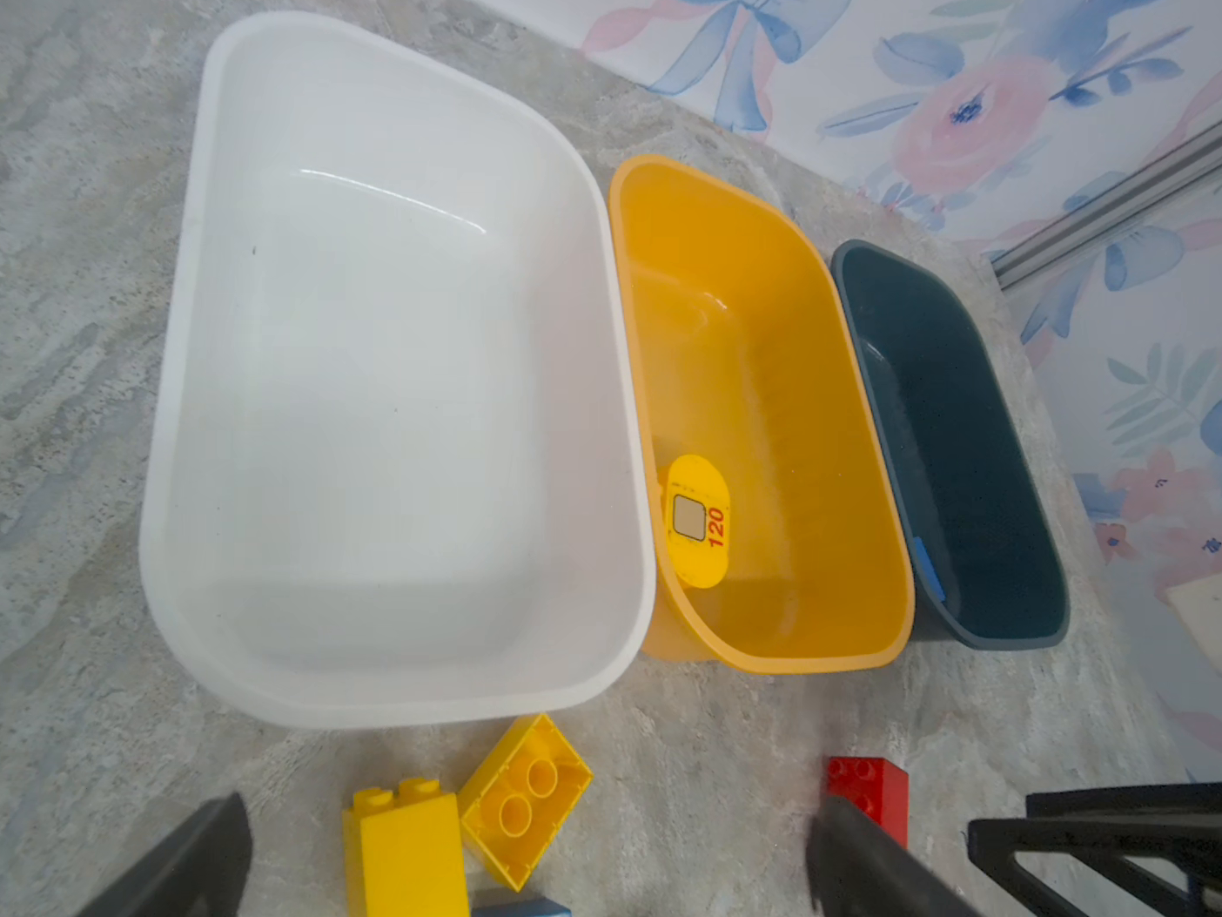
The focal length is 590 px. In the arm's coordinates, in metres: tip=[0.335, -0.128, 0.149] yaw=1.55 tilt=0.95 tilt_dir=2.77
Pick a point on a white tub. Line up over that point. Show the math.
White tub: at (398, 525)
Where the gripper would land: (363, 797)
Error right in the image ~ 0.008 m
Error up in the image ~ 0.094 m
Image right, in the arm's axes = (cos(yaw), sin(yaw)) = (cos(1.55), sin(1.55)) = (0.021, 1.000)
Image up, in the arm's axes = (-sin(yaw), cos(yaw)) = (-1.000, 0.021)
Move = error right * image right + error up * image up = 0.008 * (0.021, 1.000) + 0.094 * (-1.000, 0.021) = (-0.094, 0.010) m
Goal = tip + move = (0.335, -0.128) + (-0.094, 0.010) = (0.241, -0.118) m
Length of the move = sqrt((-0.094)**2 + 0.010**2) = 0.095 m
Lined up to begin with (within 0.02 m)? 0.095 >= 0.02, so no
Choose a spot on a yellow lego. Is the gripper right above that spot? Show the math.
Yellow lego: at (404, 862)
Where the gripper would land: (363, 797)
Error right in the image ~ 0.012 m
Error up in the image ~ -0.017 m
Image right, in the arm's axes = (cos(yaw), sin(yaw)) = (cos(1.55), sin(1.55)) = (0.021, 1.000)
Image up, in the arm's axes = (-sin(yaw), cos(yaw)) = (-1.000, 0.021)
Move = error right * image right + error up * image up = 0.012 * (0.021, 1.000) + (-0.017) * (-1.000, 0.021) = (0.017, 0.012) m
Goal = tip + move = (0.335, -0.128) + (0.017, 0.012) = (0.352, -0.116) m
Length of the move = sqrt(0.017**2 + 0.012**2) = 0.021 m
Lined up (within 0.02 m)? 0.021 >= 0.02, so no
